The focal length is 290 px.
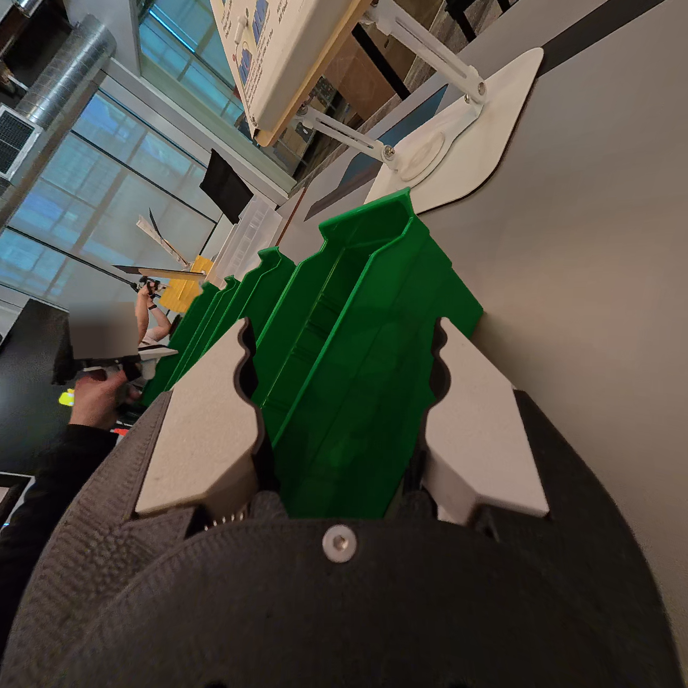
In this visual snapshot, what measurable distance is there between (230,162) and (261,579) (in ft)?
19.192

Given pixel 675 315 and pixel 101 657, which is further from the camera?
pixel 675 315

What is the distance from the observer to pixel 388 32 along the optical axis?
0.223 m

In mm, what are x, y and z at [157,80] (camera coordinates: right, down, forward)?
(-2613, -3688, 4044)

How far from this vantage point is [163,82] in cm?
407.8

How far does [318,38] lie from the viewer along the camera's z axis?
223 mm

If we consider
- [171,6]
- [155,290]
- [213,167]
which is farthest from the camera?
[171,6]

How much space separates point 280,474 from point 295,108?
1.160 feet

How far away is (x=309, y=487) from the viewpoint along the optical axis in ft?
0.457

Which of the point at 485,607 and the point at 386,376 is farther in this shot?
the point at 386,376

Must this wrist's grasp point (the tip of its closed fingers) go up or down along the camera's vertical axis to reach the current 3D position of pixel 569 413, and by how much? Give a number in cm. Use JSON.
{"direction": "down", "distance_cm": 4.8}

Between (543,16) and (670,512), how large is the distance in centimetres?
44.7

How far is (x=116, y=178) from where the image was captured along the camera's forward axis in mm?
4233

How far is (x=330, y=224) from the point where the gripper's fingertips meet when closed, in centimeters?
8.9

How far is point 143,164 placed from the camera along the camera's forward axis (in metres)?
4.369

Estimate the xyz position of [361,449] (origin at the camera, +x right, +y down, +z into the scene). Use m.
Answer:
(0.009, 0.056, 0.153)

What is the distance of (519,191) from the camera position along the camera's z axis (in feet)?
0.726

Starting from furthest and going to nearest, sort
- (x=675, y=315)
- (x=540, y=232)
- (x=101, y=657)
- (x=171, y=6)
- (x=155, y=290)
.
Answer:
(x=171, y=6), (x=155, y=290), (x=540, y=232), (x=675, y=315), (x=101, y=657)

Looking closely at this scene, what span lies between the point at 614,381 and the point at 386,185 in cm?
37.4

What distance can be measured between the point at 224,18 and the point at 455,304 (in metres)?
0.448

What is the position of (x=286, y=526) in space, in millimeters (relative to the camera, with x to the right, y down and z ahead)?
(-10, 33, 52)

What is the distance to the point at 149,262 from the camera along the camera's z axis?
14.927 feet

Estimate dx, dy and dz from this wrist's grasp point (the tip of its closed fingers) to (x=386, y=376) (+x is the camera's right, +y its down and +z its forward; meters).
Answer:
(0.022, 0.032, 0.000)

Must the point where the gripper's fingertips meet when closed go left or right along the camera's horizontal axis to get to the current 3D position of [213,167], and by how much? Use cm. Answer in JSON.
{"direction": "left", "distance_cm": 68.7}

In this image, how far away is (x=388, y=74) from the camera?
1505 mm

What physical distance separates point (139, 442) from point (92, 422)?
0.604 meters

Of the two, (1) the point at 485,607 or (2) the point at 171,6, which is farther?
(2) the point at 171,6
